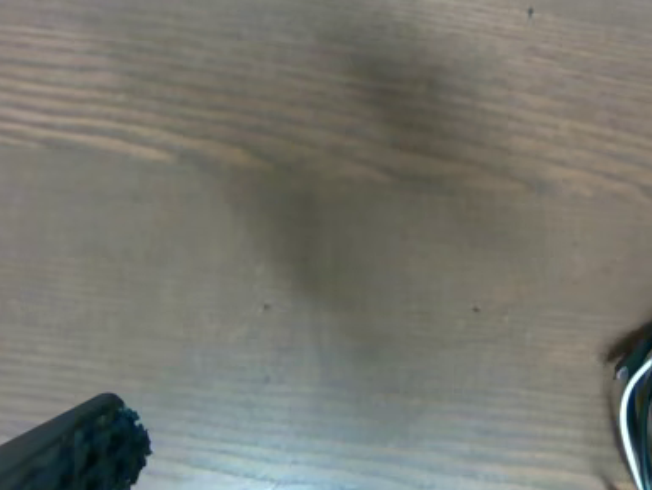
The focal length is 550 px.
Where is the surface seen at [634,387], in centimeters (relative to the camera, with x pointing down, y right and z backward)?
(8.3, 17.8, -29.6)

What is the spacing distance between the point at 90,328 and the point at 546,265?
0.267m

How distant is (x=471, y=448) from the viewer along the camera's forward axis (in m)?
0.305

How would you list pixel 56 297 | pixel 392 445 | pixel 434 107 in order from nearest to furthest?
pixel 392 445 → pixel 56 297 → pixel 434 107

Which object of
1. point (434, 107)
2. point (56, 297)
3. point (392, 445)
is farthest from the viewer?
point (434, 107)

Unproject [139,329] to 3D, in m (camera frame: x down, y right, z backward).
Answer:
(0.047, -0.102, -0.324)

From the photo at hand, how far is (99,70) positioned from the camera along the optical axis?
36.0 cm

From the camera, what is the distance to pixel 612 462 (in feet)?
0.987

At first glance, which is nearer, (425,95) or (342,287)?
(342,287)

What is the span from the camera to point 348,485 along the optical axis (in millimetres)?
303

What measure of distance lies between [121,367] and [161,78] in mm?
175

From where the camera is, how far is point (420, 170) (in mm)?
342

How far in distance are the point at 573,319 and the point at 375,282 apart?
4.87 inches

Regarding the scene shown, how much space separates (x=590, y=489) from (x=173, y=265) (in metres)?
0.272

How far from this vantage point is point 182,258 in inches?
13.08

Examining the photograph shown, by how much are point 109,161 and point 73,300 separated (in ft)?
0.273

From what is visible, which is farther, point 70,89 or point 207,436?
point 70,89

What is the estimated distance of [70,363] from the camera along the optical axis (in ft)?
1.053

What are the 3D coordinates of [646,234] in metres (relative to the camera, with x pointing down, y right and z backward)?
(-0.006, 0.207, -0.330)

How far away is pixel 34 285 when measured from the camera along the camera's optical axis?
331 millimetres

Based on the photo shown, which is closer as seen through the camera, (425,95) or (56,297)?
(56,297)

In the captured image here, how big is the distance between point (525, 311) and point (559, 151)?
0.357ft

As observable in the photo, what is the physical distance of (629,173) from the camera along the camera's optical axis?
0.339m
